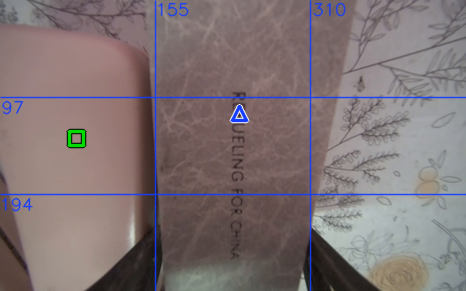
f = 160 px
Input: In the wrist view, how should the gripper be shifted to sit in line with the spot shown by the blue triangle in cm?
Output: Right 0.3 centimeters; up 6.9 centimeters
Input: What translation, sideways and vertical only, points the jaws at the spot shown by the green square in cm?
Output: Left 6.6 centimeters; up 5.9 centimeters
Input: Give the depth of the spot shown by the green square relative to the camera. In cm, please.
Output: Approximately 6.9 centimeters
